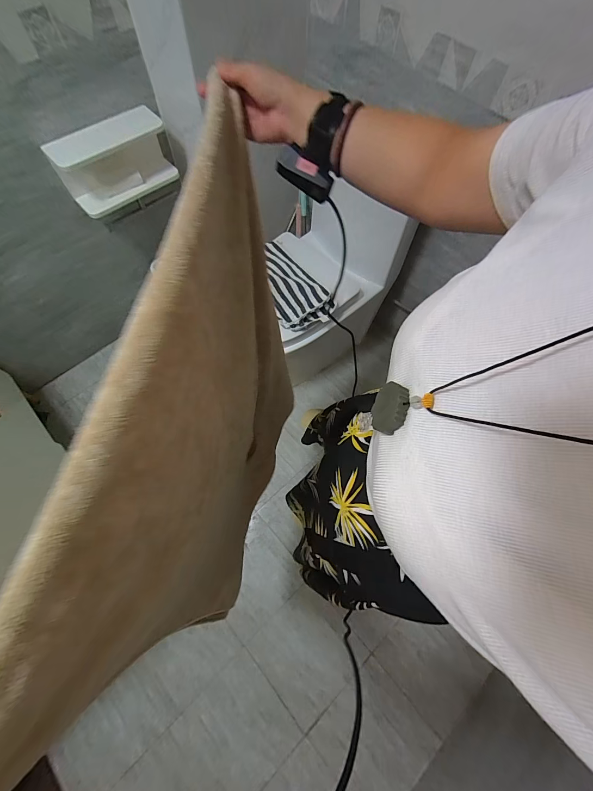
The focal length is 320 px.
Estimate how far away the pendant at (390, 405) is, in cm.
23.2
